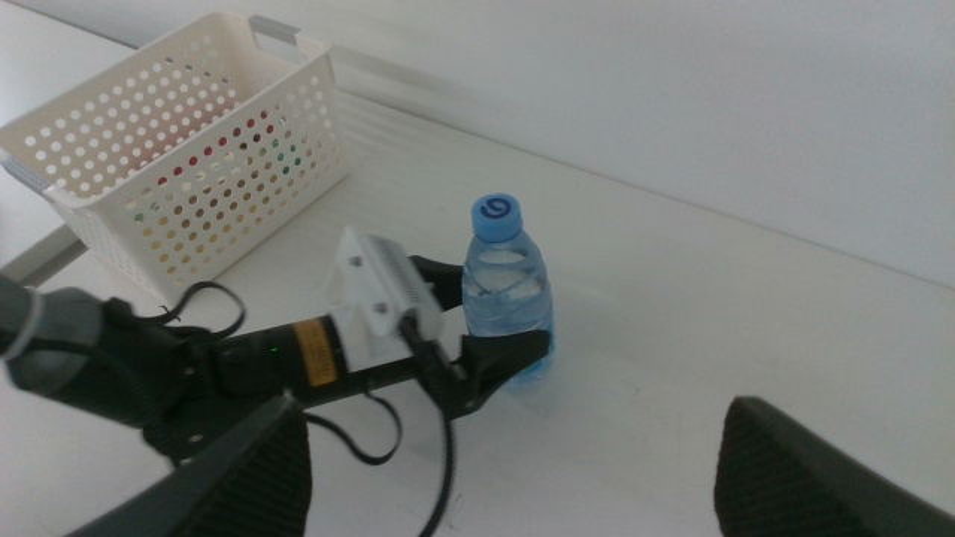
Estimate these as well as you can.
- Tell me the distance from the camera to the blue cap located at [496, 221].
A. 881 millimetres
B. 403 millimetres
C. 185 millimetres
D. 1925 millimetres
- B. 403 millimetres
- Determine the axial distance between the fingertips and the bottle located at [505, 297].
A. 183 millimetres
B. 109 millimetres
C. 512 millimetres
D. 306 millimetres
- D. 306 millimetres
